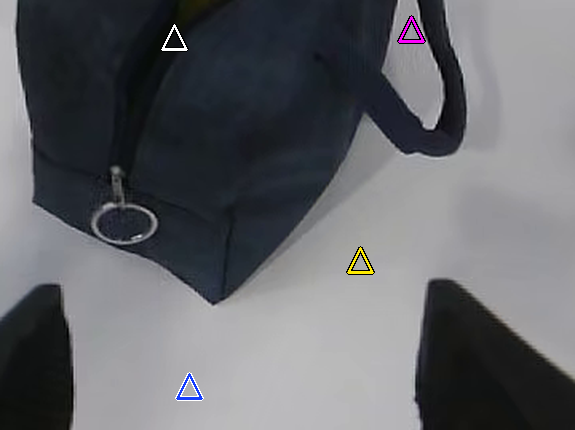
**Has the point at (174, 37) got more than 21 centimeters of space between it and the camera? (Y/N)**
Y.

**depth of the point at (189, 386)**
40.7 centimeters.

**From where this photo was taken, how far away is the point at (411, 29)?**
51.8 centimeters.

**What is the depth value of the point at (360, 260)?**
43.4 centimeters.

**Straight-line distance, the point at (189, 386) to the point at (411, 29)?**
27.3 centimeters.

